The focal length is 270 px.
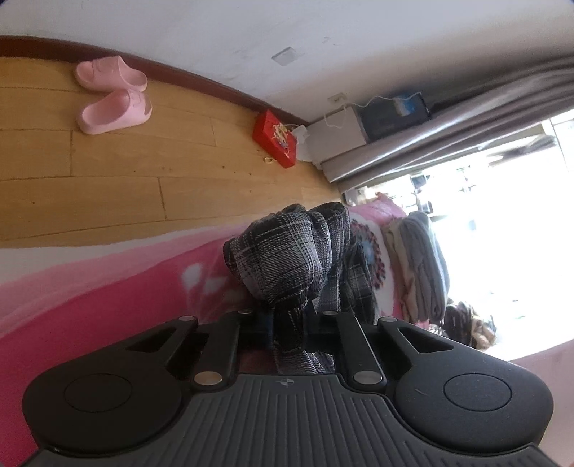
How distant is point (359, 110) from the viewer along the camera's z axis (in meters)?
1.328

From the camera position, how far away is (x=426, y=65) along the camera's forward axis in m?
0.986

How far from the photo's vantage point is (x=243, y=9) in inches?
21.79

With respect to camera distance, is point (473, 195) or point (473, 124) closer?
point (473, 124)

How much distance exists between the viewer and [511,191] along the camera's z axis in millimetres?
2236

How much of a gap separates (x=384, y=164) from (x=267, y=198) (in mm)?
811

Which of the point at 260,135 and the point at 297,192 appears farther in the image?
the point at 297,192

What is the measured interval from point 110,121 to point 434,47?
4.086 feet

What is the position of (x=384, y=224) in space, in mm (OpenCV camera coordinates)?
(205, -20, 546)

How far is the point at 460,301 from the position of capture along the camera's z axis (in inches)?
75.78

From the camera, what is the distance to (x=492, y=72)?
1.024 meters

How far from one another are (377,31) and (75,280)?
1079mm

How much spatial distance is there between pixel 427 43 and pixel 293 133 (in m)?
0.817

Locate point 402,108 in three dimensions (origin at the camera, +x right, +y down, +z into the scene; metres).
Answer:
(0.600, -0.653, 1.213)

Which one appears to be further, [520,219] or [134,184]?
[520,219]

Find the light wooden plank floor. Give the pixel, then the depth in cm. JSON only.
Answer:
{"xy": [106, 168], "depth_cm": 53.8}

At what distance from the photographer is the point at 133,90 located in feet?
1.859

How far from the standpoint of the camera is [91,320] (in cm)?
10.2
